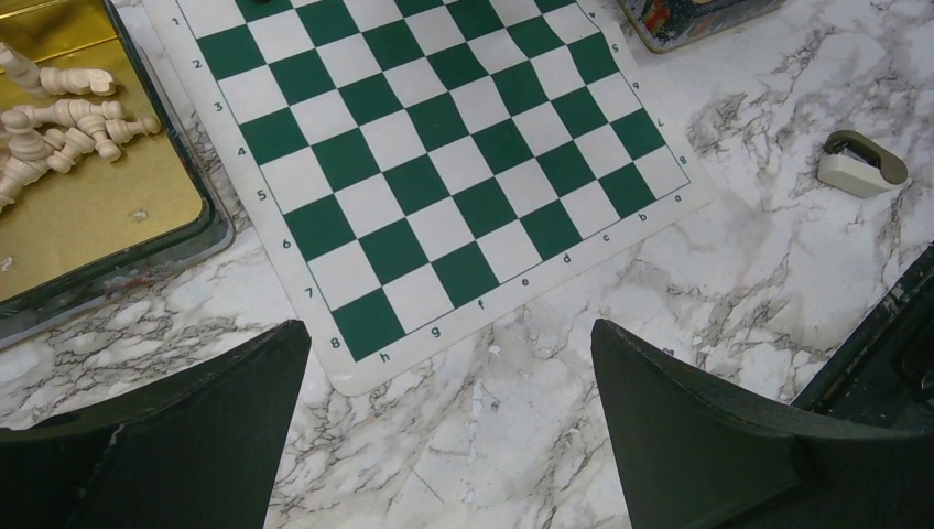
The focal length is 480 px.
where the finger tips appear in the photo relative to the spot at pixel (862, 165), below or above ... below
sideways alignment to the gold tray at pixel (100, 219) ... left by 23 cm
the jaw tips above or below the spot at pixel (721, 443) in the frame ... above
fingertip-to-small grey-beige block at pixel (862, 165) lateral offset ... right by 34 cm
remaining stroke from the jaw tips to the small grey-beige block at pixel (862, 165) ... 24 cm
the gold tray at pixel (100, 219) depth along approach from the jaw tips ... 14 cm
